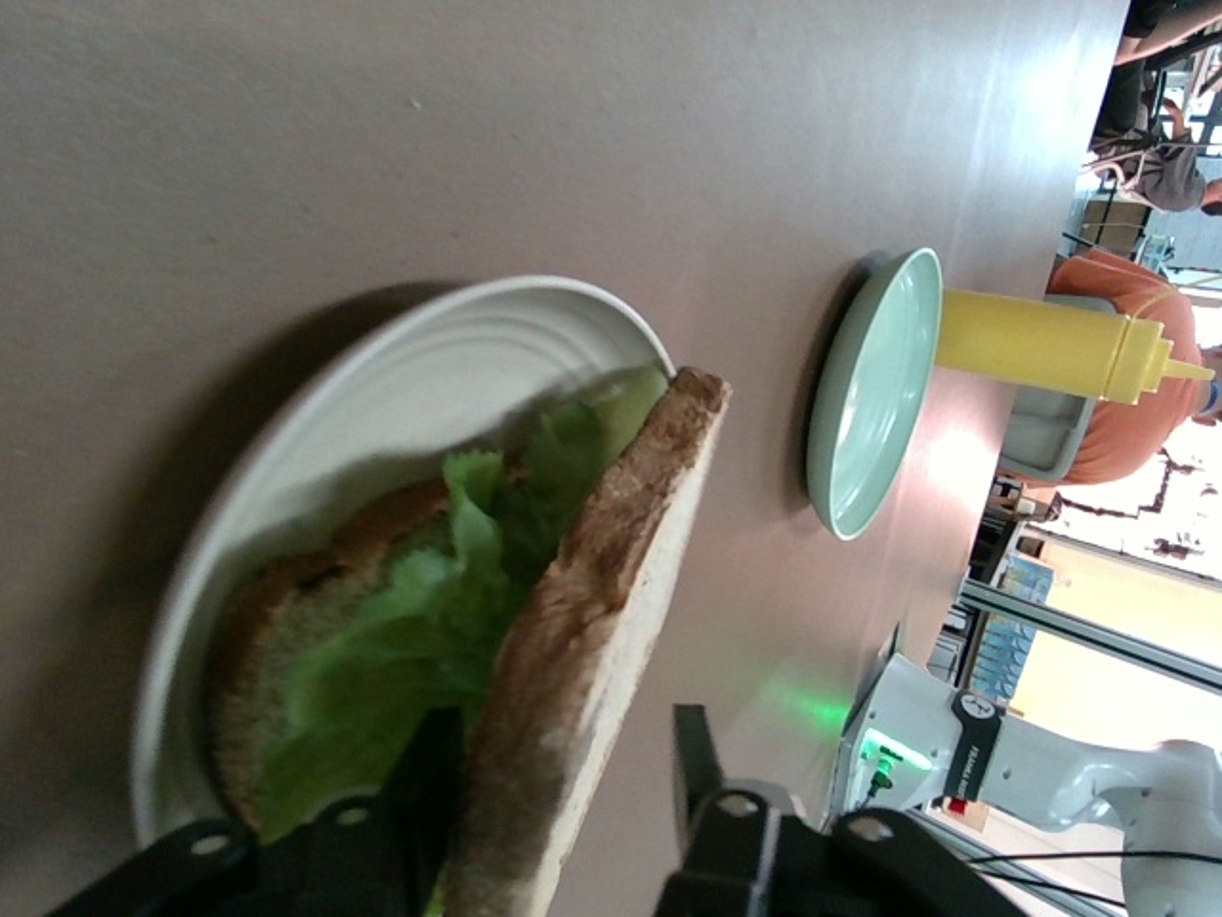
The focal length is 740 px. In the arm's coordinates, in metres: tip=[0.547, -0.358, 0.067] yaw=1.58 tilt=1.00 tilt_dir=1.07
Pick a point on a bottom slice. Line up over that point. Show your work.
Bottom slice: pixel (260, 619)
Spot straight below the gripper: (416, 652)
Gap right in the picture ≈ -0.031 m
Gap up in the picture ≈ 0.027 m
Picture right, in the arm's axes = (cos(yaw), sin(yaw)) = (cos(1.58), sin(1.58)) = (-0.009, 1.000)
Picture up, in the arm's axes = (-sin(yaw), cos(yaw)) = (-1.000, -0.009)
Move = gap right × picture right + gap up × picture up = -0.031 × (-0.009, 1.000) + 0.027 × (-1.000, -0.009) = (-0.027, -0.031) m
Target = tip + move = (0.547, -0.358) + (-0.027, -0.031) = (0.520, -0.389) m
Distance to move = √((-0.027)² + (-0.031)²) = 0.041 m
Lined up before the move (within 0.02 m)? 0.041 ≥ 0.02, so no
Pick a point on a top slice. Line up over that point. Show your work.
Top slice: pixel (619, 535)
Spot straight below the gripper: (416, 652)
Gap right in the picture ≈ 0.021 m
Gap up in the picture ≈ 0.045 m
Picture right, in the arm's axes = (cos(yaw), sin(yaw)) = (cos(1.58), sin(1.58)) = (-0.009, 1.000)
Picture up, in the arm's axes = (-sin(yaw), cos(yaw)) = (-1.000, -0.009)
Move = gap right × picture right + gap up × picture up = 0.021 × (-0.009, 1.000) + 0.045 × (-1.000, -0.009) = (-0.045, 0.021) m
Target = tip + move = (0.547, -0.358) + (-0.045, 0.021) = (0.502, -0.337) m
Distance to move = √((-0.045)² + 0.021²) = 0.050 m
Lined up before the move (within 0.02 m)? 0.050 ≥ 0.02, so no
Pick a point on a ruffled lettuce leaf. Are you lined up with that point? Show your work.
Ruffled lettuce leaf: pixel (449, 602)
Spot straight below the gripper: (416, 652)
Gap right in the picture ≈ 0.012 m
Gap up in the picture ≈ 0.010 m
Picture right, in the arm's axes = (cos(yaw), sin(yaw)) = (cos(1.58), sin(1.58)) = (-0.009, 1.000)
Picture up, in the arm's axes = (-sin(yaw), cos(yaw)) = (-1.000, -0.009)
Move = gap right × picture right + gap up × picture up = 0.012 × (-0.009, 1.000) + 0.010 × (-1.000, -0.009) = (-0.010, 0.012) m
Target = tip + move = (0.547, -0.358) + (-0.010, 0.012) = (0.537, -0.346) m
Distance to move = √((-0.010)² + 0.012²) = 0.016 m
Lined up (within 0.02 m)? 0.016 < 0.02, so yes
